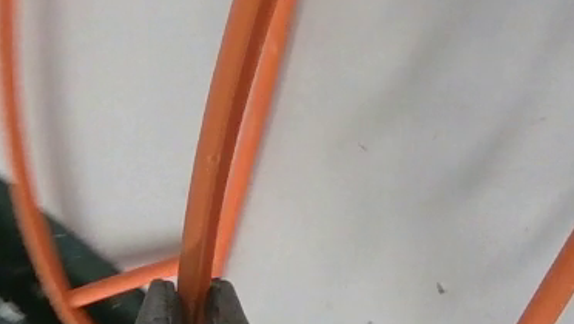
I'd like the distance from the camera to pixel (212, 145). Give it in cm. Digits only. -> 11.6
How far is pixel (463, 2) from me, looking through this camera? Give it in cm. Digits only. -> 22.5
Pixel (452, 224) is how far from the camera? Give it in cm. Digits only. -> 23.6
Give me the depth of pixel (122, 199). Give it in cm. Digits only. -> 24.2
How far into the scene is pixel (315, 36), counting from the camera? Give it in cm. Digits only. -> 22.9
